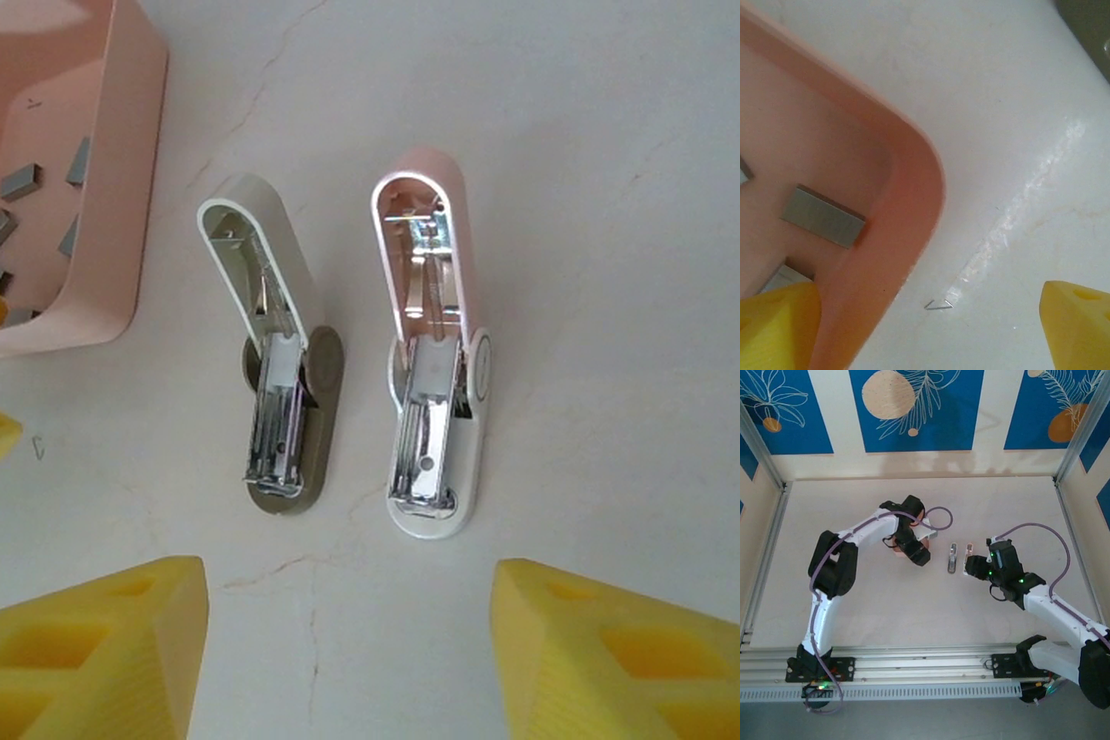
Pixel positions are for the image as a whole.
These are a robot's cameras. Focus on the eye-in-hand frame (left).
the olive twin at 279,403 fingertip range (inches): 4.5
